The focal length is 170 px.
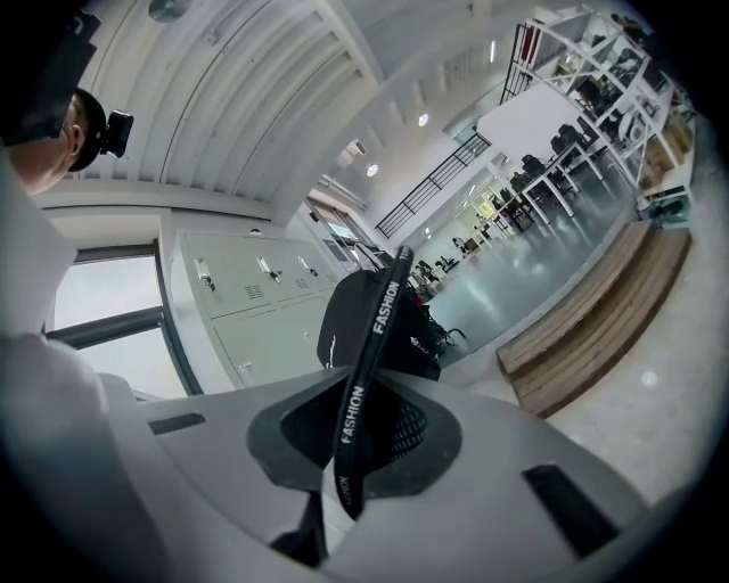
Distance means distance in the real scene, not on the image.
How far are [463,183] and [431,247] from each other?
2.873 metres

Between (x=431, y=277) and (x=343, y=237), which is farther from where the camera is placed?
(x=431, y=277)

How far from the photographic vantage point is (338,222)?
5555 millimetres

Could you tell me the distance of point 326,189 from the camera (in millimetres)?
4988

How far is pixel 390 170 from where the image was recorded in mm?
6359

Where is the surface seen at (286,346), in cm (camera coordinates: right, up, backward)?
(-28.5, -22.8, -59.7)

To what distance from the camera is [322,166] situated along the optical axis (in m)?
1.633

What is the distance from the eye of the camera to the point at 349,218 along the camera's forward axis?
6543 mm

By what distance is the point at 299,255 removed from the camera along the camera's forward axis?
1053 millimetres

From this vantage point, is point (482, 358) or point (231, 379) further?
point (482, 358)

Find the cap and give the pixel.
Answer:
(90, 128)

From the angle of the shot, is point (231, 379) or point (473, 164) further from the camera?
point (473, 164)

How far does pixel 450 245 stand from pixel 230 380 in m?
7.635

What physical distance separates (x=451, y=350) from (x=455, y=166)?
7067 millimetres

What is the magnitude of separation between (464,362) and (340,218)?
5735 millimetres

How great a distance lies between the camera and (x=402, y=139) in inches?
225.92

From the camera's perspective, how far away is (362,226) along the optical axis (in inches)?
256.86

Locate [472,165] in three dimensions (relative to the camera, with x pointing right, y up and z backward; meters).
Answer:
(4.177, 4.591, -5.090)
